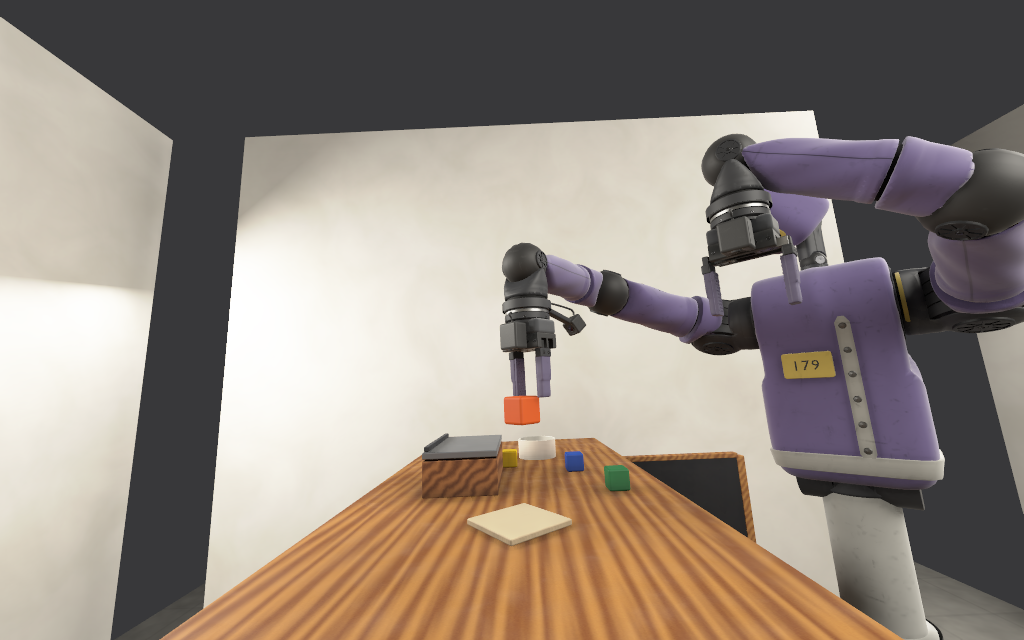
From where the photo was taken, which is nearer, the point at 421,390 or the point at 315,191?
the point at 421,390

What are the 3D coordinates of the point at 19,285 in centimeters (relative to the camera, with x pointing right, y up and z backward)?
(-161.5, 11.3, -124.8)

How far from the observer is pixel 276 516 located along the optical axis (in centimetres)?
154.4

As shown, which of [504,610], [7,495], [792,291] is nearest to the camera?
[504,610]

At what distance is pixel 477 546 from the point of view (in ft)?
1.44

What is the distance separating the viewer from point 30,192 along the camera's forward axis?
4.224 ft

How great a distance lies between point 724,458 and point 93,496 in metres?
2.29

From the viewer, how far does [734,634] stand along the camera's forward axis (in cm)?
27.0

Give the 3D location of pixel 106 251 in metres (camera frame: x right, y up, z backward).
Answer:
(-1.621, 0.274, -1.521)

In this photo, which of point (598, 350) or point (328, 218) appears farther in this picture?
point (328, 218)

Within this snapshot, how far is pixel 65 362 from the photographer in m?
1.37

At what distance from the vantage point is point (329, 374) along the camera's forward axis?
1641 mm

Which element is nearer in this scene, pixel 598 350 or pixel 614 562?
pixel 614 562

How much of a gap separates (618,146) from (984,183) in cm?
162.7

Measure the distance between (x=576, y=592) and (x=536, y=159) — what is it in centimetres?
178.1

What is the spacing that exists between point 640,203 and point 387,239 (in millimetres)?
1178

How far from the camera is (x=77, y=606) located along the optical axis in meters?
1.37

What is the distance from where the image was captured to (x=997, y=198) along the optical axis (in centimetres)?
34.3

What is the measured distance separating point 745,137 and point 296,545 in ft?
2.40

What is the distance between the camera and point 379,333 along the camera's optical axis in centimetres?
167.0

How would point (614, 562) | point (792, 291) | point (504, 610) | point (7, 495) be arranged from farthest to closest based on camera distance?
point (7, 495), point (792, 291), point (614, 562), point (504, 610)

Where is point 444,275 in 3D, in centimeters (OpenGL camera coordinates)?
(-30.4, 20.0, -171.2)

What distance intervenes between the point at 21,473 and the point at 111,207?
1.01 m
